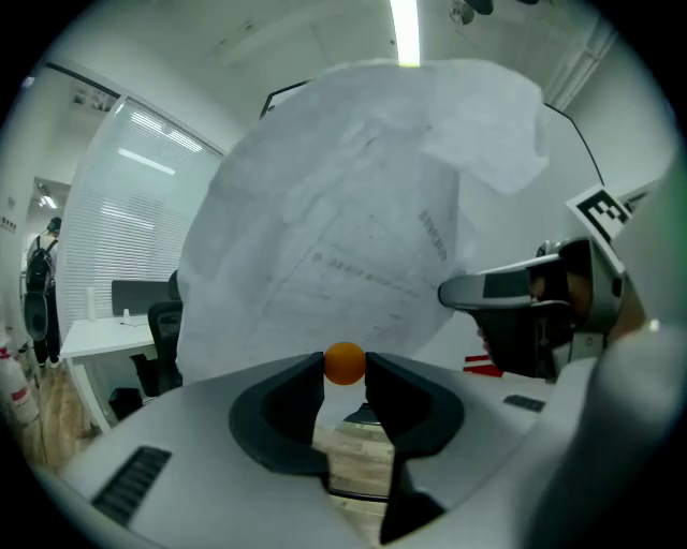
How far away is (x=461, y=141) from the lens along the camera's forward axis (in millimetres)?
233

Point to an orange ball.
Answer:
[344, 364]

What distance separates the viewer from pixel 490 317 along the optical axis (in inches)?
4.36

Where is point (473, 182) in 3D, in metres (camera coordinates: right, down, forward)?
(0.240, -0.170, 0.228)

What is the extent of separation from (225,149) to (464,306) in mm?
2359

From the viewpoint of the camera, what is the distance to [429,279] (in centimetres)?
14.9

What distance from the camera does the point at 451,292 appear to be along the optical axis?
12.6 centimetres

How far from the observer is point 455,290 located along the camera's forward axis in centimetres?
12.3

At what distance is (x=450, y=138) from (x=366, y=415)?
56.8 cm

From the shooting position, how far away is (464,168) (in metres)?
0.233

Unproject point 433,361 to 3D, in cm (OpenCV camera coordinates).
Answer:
(15.0, 14.8, 23.5)

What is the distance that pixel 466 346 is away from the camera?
0.223 metres

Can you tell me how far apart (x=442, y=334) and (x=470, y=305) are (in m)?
0.158

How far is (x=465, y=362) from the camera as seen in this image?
0.221 m

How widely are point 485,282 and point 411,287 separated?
6.3 centimetres
